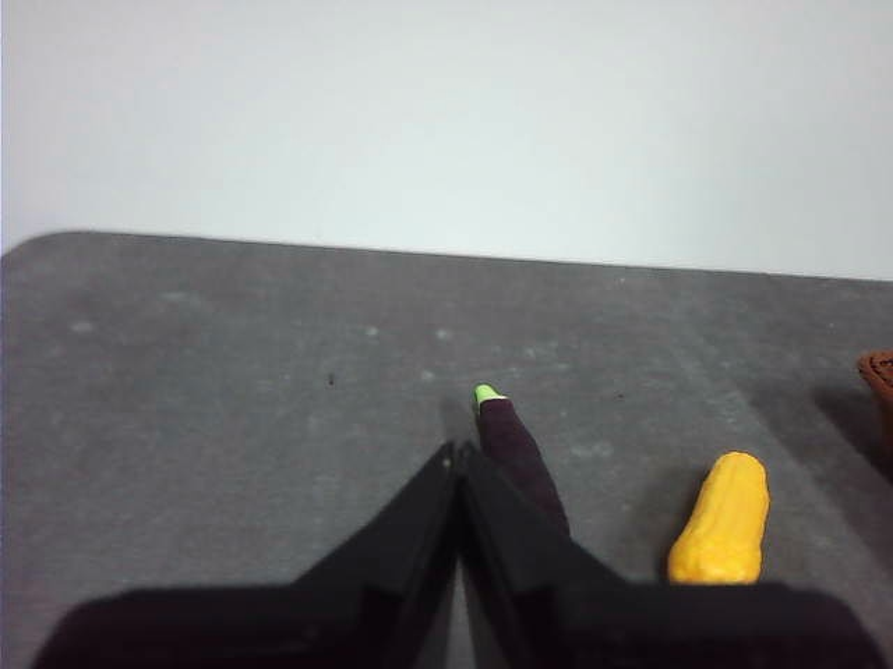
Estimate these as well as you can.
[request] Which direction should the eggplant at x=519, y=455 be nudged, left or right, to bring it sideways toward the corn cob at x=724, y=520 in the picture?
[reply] right
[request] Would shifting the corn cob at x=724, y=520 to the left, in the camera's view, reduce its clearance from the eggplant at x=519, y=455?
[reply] yes
